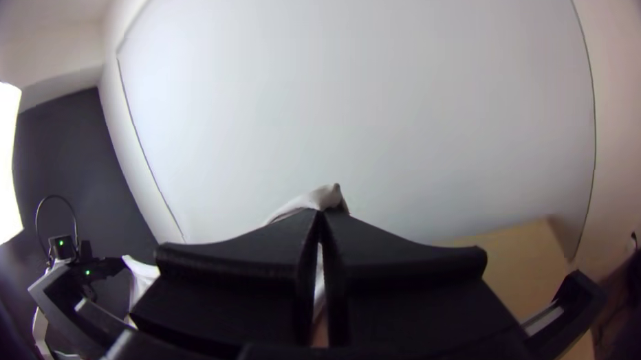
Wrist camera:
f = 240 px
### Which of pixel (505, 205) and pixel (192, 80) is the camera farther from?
pixel (192, 80)

